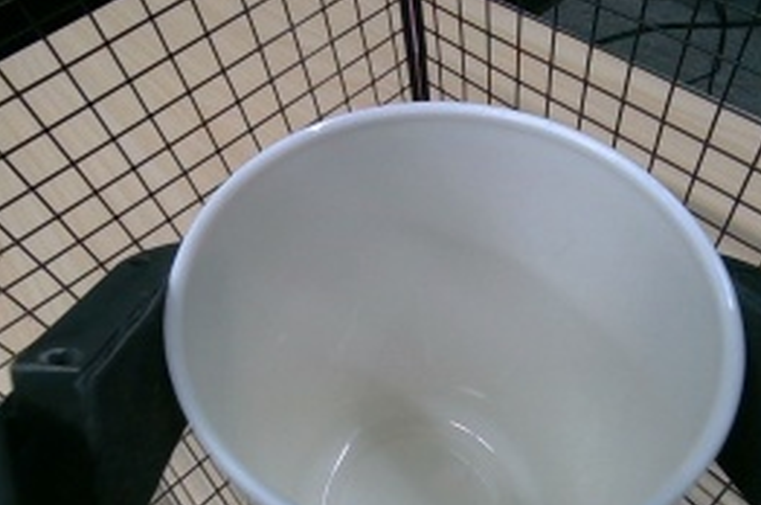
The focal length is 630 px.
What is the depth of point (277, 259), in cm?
9.2
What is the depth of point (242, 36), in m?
0.405
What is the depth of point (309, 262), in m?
0.096
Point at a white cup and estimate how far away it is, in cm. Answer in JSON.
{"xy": [451, 317], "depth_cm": 11.5}
